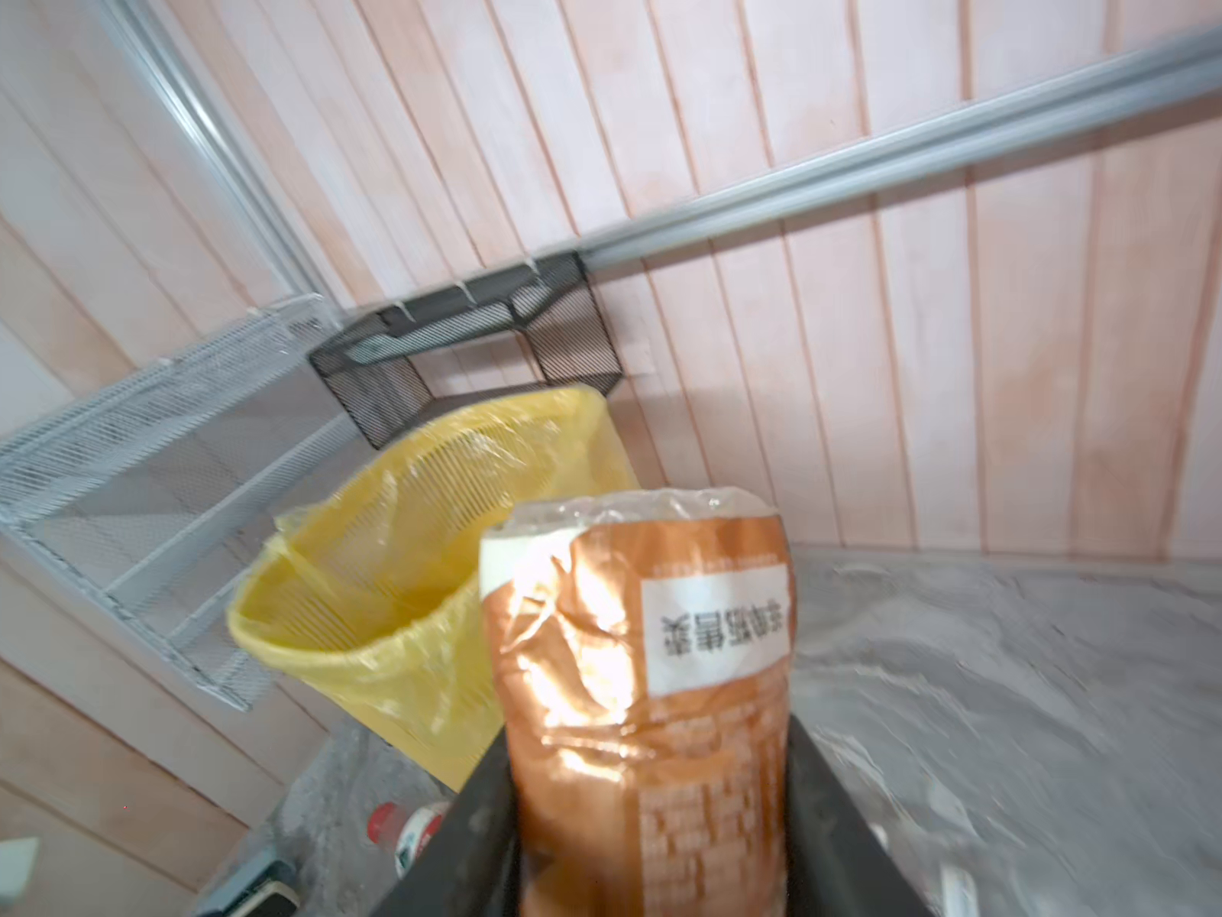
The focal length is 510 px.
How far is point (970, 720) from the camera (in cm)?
40.7
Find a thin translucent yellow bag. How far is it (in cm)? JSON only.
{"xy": [357, 609], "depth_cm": 42.4}
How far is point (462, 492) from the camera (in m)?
0.511
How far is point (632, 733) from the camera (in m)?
0.065
